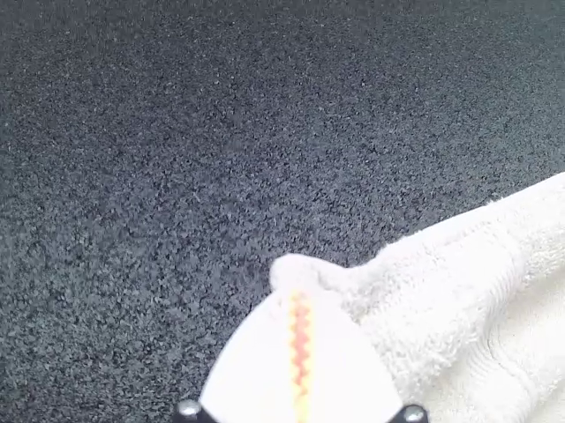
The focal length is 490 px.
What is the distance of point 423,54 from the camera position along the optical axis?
0.980 ft

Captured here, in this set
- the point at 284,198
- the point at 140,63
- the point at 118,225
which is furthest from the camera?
the point at 140,63

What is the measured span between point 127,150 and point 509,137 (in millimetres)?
218

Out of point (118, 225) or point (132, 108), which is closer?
point (118, 225)

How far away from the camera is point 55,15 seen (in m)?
0.262

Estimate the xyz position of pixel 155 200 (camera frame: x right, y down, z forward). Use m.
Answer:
(-0.066, -0.008, 0.203)

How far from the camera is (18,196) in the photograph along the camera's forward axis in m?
0.189

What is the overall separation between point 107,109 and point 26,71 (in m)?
0.073

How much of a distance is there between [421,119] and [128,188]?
16.1 centimetres

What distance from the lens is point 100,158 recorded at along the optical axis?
8.22 inches

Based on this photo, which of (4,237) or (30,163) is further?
(30,163)

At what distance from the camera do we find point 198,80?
0.246 meters

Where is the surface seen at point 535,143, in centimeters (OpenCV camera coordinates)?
(14.5, -4.9, 27.6)

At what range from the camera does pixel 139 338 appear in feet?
0.560

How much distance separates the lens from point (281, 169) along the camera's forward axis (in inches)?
8.83

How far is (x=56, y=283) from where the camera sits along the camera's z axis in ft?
0.569

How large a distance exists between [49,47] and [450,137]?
0.819ft

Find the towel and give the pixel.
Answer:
(468, 300)
